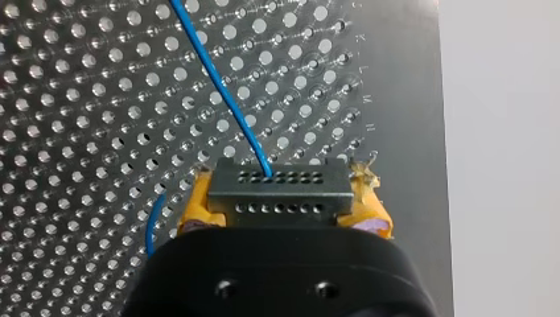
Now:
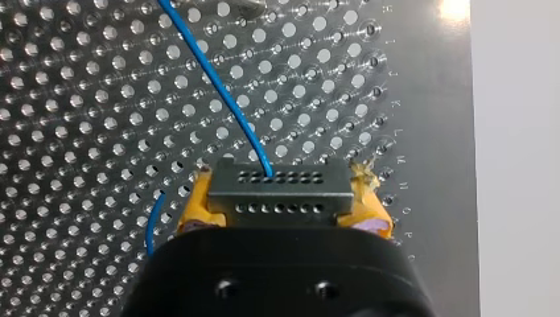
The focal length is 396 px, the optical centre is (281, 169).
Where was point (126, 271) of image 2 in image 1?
[127, 265]
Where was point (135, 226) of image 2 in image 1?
[136, 220]
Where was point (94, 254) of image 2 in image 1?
[95, 249]
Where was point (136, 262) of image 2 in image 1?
[138, 255]
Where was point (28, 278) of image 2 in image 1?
[28, 274]
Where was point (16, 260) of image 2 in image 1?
[15, 257]
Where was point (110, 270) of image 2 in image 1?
[111, 264]
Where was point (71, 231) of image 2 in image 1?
[71, 227]
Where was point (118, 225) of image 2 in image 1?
[118, 219]
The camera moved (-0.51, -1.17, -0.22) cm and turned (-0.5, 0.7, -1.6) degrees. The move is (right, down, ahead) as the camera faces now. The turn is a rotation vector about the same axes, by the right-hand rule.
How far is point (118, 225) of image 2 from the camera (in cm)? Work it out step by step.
In image 1: (118, 219)
Lens distortion: small
With the camera's turn undone = (118, 219) rotated by (0.5, -0.7, 1.6) degrees = (111, 211)
Disparity in y = 211 - 225 = -14 px
Pixels from centre = 211 - 169 = 42 px
Depth = (focal length * move down - pixels from centre * move ahead) / disparity = (396 * (-1.17) - 42 * (-0.22)) / (-14) = (-463.32 - (-9.24)) / (-14) = -454.08 / (-14) = 32.4 cm
